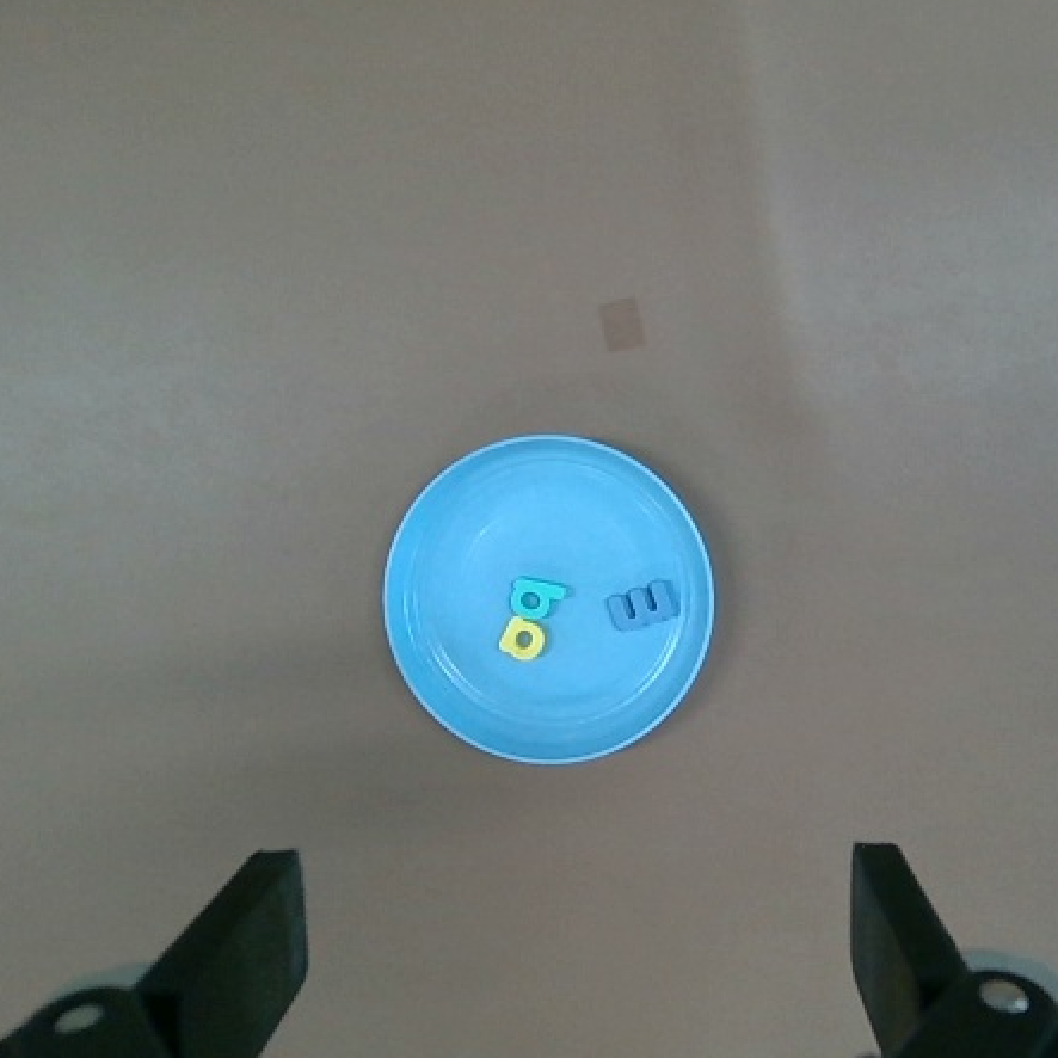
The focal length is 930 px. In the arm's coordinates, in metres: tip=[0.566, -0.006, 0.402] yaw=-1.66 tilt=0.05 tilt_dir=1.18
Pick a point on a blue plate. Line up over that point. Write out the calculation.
Blue plate: pixel (488, 531)
Spot straight below the gripper: (654, 567)
Error right in the picture: about -0.102 m
Error up in the picture: about 0.024 m
Picture right, in the arm's axes = (cos(yaw), sin(yaw)) = (cos(-1.66), sin(-1.66)) = (-0.089, -0.996)
Picture up, in the arm's axes = (-sin(yaw), cos(yaw)) = (0.996, -0.089)
Move = error right * picture right + error up * picture up = -0.102 * (-0.089, -0.996) + 0.024 * (0.996, -0.089) = (0.033, 0.099) m
Goal = tip + move = (0.566, -0.006) + (0.033, 0.099) = (0.599, 0.093) m
Distance to move = sqrt(0.033^2 + 0.099^2) = 0.104 m
Lined up already (within 0.02 m)? 0.104 >= 0.02, so no
